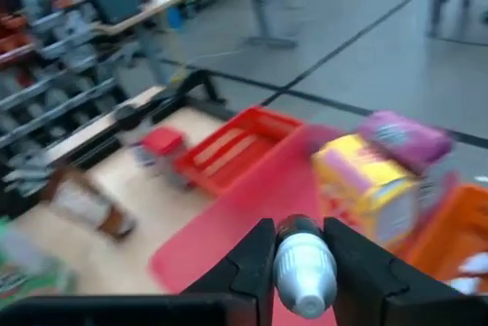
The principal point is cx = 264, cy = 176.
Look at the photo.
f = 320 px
Using the camera axes x right, y down, z forward, what are the x, y, z coordinates of the small bottle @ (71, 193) in mm? Answer: (-234, 18, 376)
